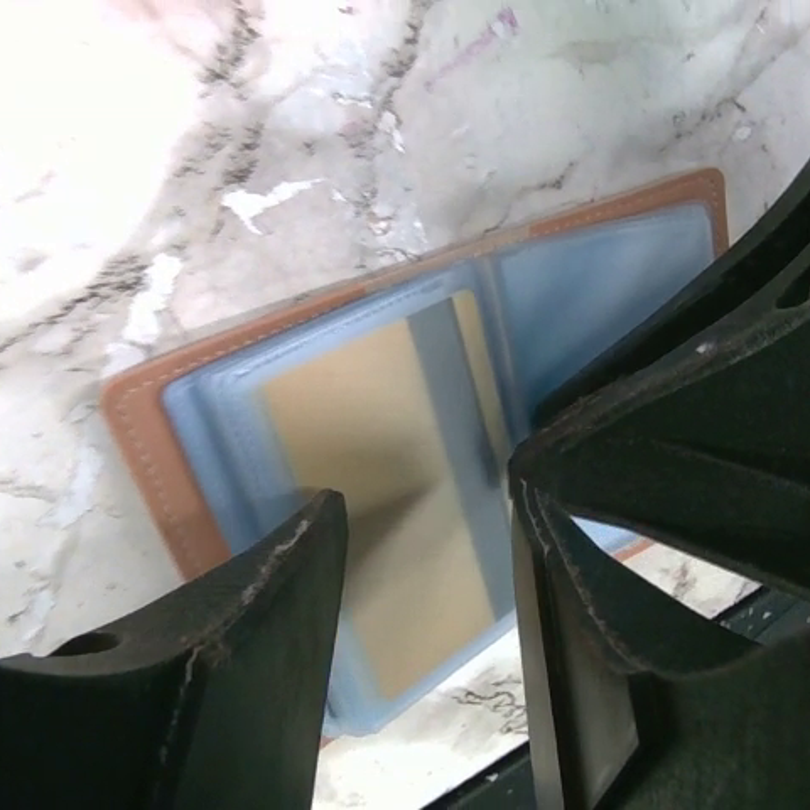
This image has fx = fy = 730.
Say whether the arm needs to shift left or right to align with the tan-brown bifold card holder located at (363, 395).

Left.

Advance the TCP 60 mm along its approach direction: would it remain short of the tan-brown bifold card holder? Yes or no?

No.

